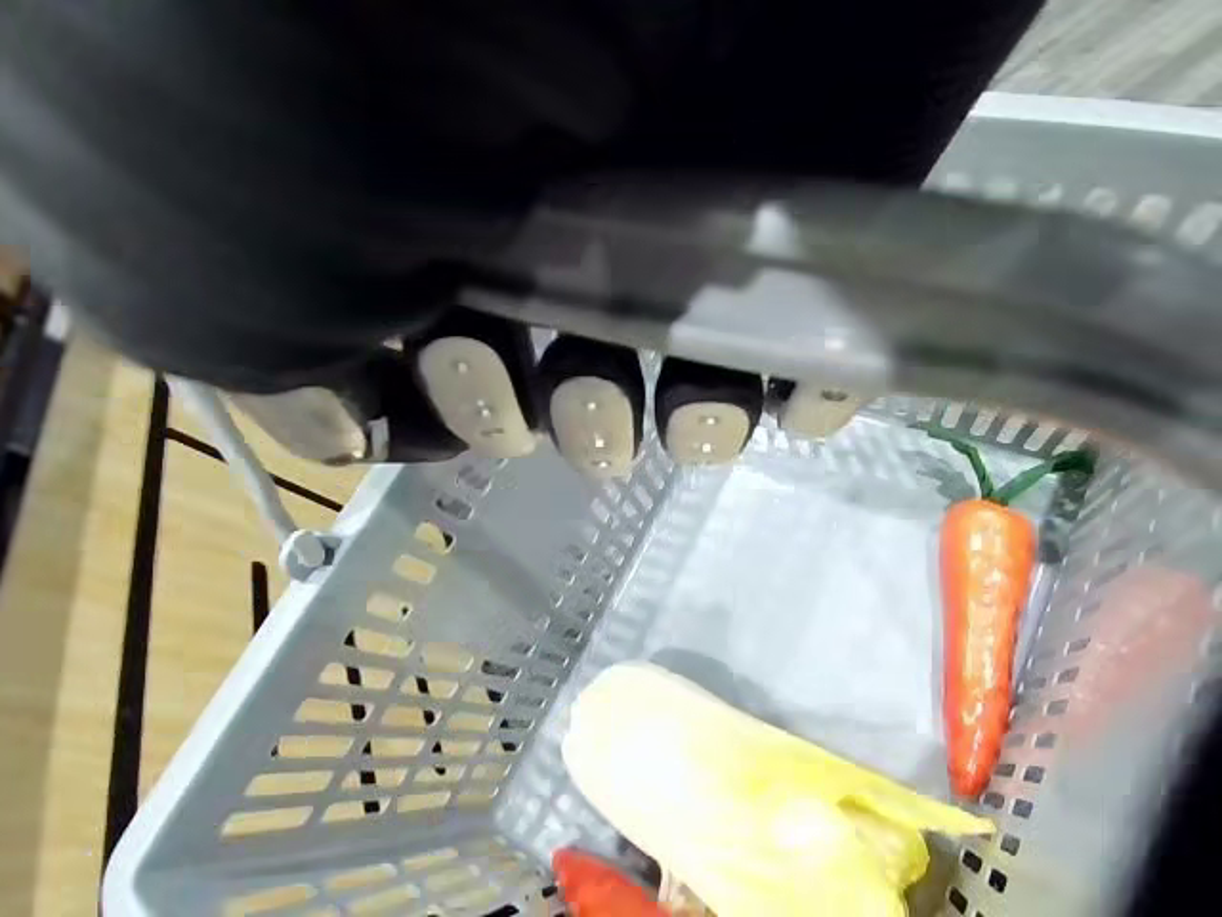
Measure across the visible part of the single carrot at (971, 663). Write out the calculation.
Actual size ≈ 13.2 cm
Edges: (951, 777), (1004, 484)
Size in the image = √((1004 − 951)² + (777 − 484)²) = 298 px
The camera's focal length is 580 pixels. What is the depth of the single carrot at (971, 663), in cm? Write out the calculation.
Distance from the camera = focal length × actual size ÷ size in the image = 580 × 13.2 ÷ 298 = 25.7 cm
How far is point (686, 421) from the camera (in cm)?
8.6
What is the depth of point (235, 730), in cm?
17.5
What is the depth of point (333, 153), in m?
0.048
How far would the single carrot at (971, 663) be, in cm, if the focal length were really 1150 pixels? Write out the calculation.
Distance from the camera = focal length × actual size ÷ size in the image = 1150 × 13.2 ÷ 298 = 50.9 cm
